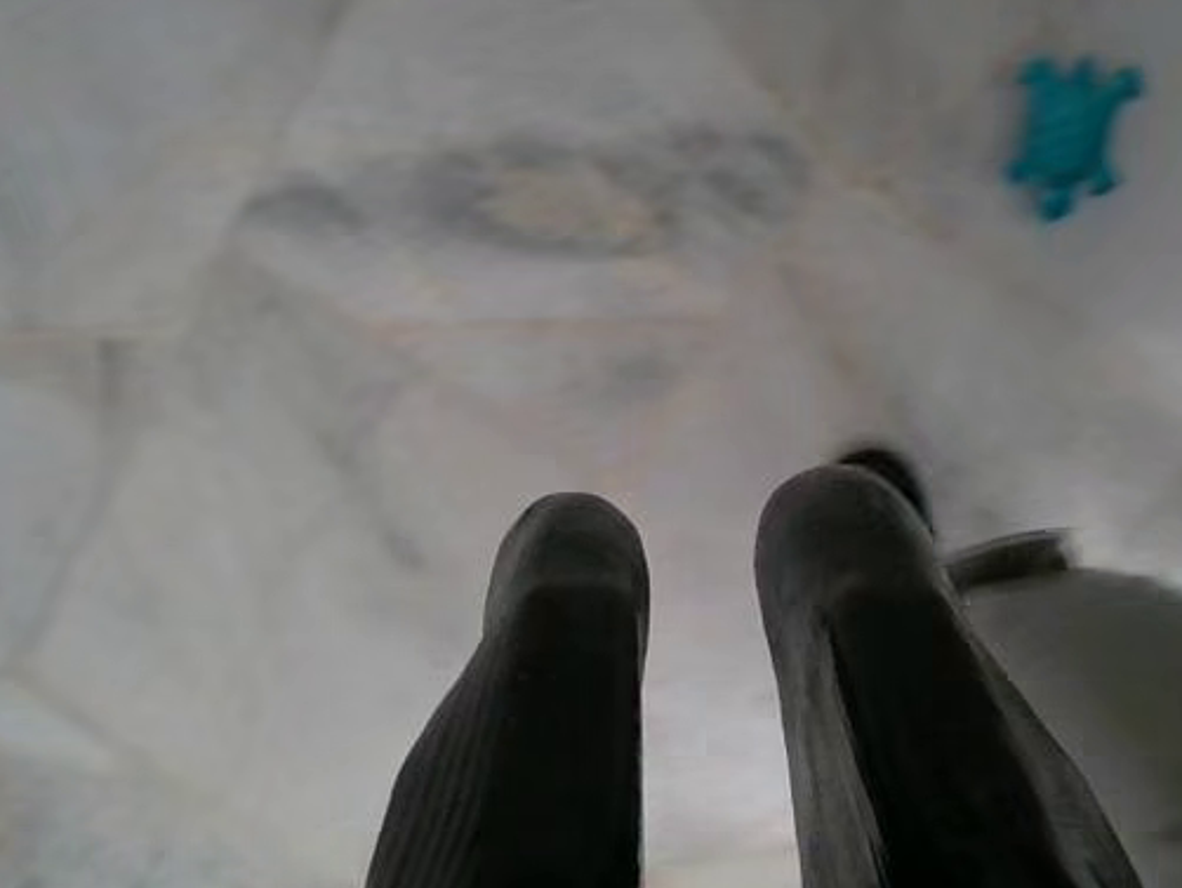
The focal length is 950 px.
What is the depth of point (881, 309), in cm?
59.4
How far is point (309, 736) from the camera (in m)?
0.695
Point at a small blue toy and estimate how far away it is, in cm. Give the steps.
Location: (1067, 128)
Edges: (1063, 217), (1083, 58)
Size in the image = sqrt((1083 - 1063)**2 + (217 - 58)**2) = 160 px
True size ~ 9.1 cm
Depth = focal length * true size / size in the image = 950 * 9.1 / 160 = 54.0 cm
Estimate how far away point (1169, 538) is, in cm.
58.9
